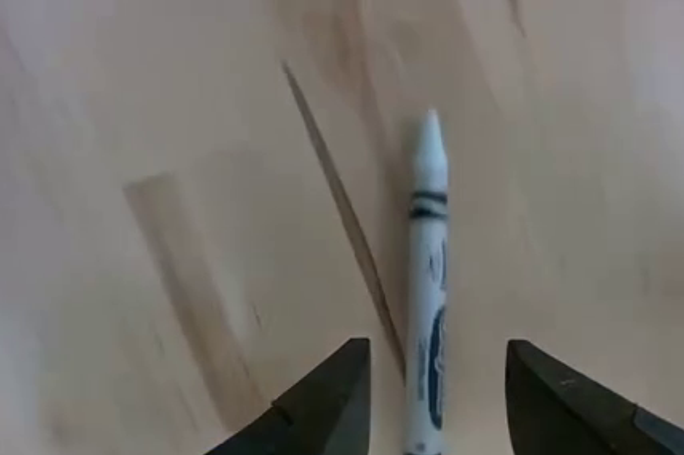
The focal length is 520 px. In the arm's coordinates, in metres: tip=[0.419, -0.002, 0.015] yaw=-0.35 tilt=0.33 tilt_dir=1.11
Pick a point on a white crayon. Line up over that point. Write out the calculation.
White crayon: pixel (427, 316)
Where the gripper would land: (443, 360)
Offset right in the picture ≈ -0.004 m
Offset up in the picture ≈ 0.010 m
Picture right, in the arm's axes = (cos(yaw), sin(yaw)) = (cos(-0.35), sin(-0.35)) = (0.939, -0.343)
Picture up, in the arm's axes = (-sin(yaw), cos(yaw)) = (0.343, 0.939)
Move = offset right × picture right + offset up × picture up = -0.004 × (0.939, -0.343) + 0.010 × (0.343, 0.939) = (0.000, 0.011) m
Target = tip + move = (0.419, -0.002) + (0.000, 0.011) = (0.419, 0.009) m
Length of the move = √(0.000² + 0.011²) = 0.011 m
Lined up before the move (within 0.02 m)? 0.011 < 0.02, so yes
